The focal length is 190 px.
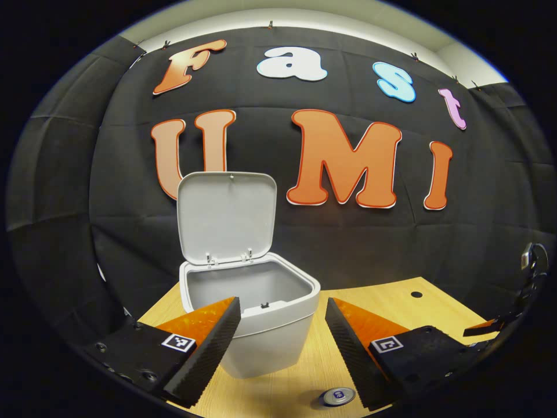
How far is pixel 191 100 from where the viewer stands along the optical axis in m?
0.472

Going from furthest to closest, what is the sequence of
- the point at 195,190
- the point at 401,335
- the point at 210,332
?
the point at 195,190
the point at 210,332
the point at 401,335

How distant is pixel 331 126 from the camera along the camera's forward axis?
0.485m

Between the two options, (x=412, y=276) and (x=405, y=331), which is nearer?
(x=405, y=331)

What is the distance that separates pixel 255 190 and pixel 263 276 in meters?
0.242

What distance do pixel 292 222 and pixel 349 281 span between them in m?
0.382

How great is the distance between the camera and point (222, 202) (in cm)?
36.6

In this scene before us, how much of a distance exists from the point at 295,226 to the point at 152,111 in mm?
703

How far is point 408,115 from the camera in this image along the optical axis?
46.9 cm

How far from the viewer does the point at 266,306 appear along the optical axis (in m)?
0.232

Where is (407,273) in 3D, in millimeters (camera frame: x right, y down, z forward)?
(593, 330, 655)

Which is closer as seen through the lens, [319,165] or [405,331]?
[405,331]

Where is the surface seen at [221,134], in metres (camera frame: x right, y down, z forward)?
(-0.167, -0.251, 0.492)

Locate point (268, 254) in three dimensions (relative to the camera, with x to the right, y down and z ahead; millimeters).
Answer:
(-24, 125, 437)

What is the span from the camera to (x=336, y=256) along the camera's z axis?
0.614 metres

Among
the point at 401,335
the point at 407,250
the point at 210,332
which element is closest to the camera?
the point at 401,335

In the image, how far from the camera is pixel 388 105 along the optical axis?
46.6 cm

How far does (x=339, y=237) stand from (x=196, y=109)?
0.678m

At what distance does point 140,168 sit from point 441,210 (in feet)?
3.947

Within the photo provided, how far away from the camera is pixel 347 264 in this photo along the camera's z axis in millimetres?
627

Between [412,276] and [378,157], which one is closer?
[378,157]

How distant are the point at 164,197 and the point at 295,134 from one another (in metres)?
0.497

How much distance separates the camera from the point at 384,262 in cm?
63.0
